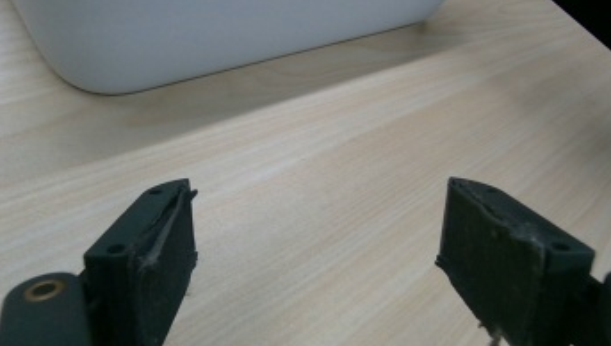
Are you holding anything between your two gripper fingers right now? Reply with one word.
No

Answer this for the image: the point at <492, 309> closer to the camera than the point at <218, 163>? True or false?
True.

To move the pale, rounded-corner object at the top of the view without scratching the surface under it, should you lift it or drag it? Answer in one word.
Lift

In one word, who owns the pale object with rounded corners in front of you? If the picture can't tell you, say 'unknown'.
Unknown

